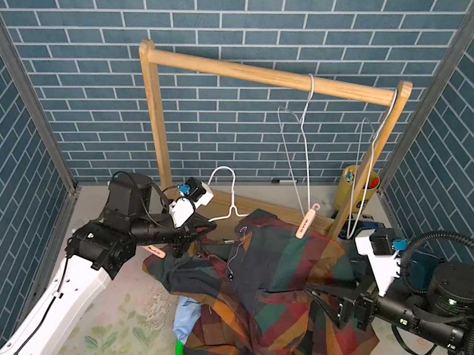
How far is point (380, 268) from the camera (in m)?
0.462
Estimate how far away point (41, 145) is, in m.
1.075
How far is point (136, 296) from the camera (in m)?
0.944
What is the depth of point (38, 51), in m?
0.888
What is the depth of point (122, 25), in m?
0.841
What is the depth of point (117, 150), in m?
1.160
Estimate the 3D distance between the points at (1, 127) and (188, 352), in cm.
75.3
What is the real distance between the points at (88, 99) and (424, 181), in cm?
108.4
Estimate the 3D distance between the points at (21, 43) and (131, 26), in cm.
30.6
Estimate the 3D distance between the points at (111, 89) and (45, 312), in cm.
74.8
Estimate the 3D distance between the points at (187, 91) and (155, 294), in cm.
61.4
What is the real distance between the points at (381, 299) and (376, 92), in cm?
38.1
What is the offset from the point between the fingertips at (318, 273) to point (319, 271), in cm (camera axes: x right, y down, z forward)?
1.7, 0.5, 4.7
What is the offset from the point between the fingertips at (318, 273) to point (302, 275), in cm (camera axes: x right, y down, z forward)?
-1.4, 1.3, 5.3
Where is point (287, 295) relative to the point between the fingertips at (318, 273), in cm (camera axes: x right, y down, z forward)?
-4.1, 5.3, 5.7
